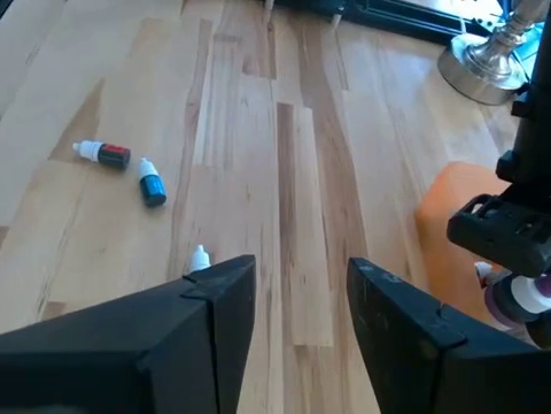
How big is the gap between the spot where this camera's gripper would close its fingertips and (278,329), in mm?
205

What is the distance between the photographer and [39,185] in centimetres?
31.2

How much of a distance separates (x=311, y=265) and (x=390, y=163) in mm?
177

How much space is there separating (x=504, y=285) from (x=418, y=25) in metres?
0.487

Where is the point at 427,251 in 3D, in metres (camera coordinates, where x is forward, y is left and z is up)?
(0.371, -0.151, -0.044)

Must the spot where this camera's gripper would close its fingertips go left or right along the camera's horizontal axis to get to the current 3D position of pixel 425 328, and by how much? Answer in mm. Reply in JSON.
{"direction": "right", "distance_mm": 17}

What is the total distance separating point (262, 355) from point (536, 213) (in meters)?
0.210

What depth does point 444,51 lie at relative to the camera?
1.952 ft

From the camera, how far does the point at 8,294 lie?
0.858 feet

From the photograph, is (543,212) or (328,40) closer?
(543,212)

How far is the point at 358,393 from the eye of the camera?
0.287 metres

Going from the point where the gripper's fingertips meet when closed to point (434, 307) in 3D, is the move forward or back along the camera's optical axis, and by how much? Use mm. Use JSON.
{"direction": "back", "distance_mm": 36}

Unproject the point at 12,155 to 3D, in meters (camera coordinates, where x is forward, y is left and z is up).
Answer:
(0.320, 0.230, 0.045)

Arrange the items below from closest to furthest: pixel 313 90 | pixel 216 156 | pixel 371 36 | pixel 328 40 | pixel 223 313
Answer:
1. pixel 223 313
2. pixel 216 156
3. pixel 313 90
4. pixel 328 40
5. pixel 371 36

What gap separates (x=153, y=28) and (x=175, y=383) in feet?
1.656

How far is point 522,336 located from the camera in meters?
0.286

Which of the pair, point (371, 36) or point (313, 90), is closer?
point (313, 90)

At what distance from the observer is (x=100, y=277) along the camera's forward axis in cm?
28.4

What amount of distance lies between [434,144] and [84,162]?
0.407 metres

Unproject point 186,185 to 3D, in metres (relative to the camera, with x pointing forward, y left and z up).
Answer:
(0.350, 0.083, 0.020)

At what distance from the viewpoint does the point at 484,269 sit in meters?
0.345

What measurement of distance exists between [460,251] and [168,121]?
30.7 centimetres

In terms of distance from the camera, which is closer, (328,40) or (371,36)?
(328,40)

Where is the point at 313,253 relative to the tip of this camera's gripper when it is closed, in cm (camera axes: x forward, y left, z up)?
(23.6, -2.6, -2.4)

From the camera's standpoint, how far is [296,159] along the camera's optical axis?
1.327ft

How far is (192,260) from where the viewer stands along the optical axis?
29.9cm

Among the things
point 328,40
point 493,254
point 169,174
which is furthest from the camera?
point 328,40
